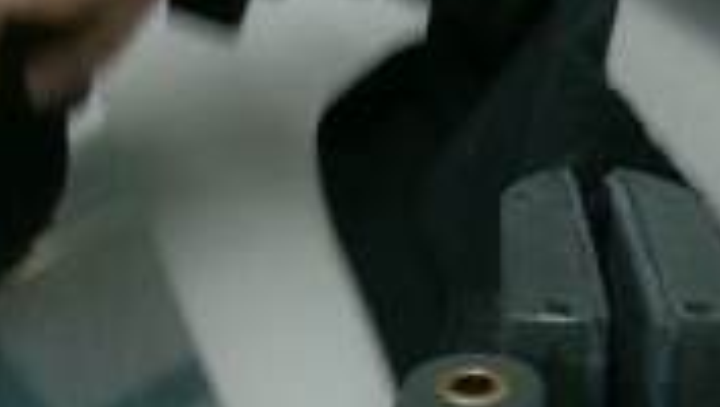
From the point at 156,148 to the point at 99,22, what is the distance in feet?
0.314

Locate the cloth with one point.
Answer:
(510,132)

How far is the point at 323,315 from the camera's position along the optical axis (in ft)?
0.720

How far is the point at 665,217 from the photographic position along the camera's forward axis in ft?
0.301

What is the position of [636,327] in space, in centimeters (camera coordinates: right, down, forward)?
(2.7, 1.2, 8.2)

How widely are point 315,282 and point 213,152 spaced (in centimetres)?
7.0

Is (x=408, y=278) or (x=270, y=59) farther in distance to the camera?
(x=270, y=59)

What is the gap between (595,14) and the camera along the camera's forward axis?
18.9 centimetres

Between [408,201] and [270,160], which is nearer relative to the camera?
[408,201]

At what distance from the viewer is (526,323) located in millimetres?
79

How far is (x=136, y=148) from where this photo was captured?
294 mm

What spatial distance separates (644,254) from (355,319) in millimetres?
134

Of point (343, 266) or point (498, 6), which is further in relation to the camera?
point (343, 266)

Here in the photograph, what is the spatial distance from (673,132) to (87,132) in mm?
192

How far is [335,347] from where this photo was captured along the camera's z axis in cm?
21.2

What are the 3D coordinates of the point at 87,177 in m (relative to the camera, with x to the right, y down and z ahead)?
(-0.083, -0.008, 0.293)

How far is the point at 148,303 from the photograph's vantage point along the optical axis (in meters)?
0.245

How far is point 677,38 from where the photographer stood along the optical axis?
0.237m
